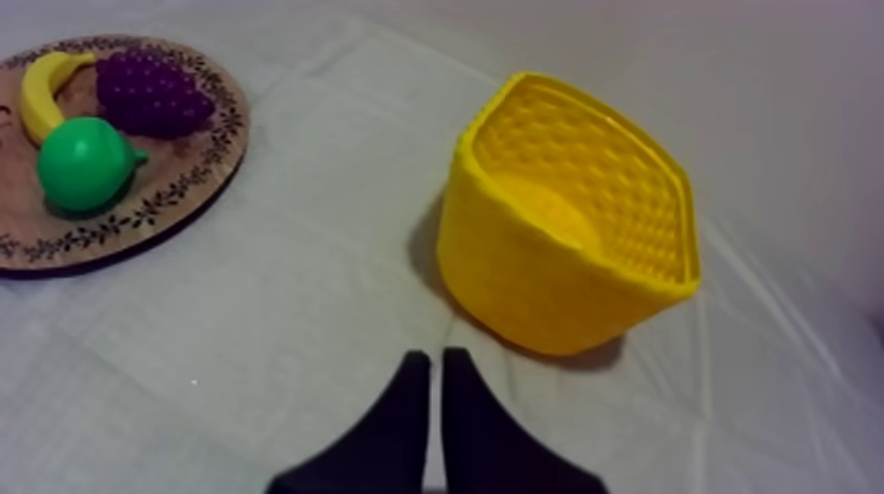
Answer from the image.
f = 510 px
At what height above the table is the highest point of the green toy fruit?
5.8 cm
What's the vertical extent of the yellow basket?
10.7 cm
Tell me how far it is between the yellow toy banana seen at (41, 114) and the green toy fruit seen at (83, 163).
10.0 cm
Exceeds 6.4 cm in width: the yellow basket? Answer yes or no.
yes
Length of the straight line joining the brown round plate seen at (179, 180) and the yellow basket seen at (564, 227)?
32.4 cm
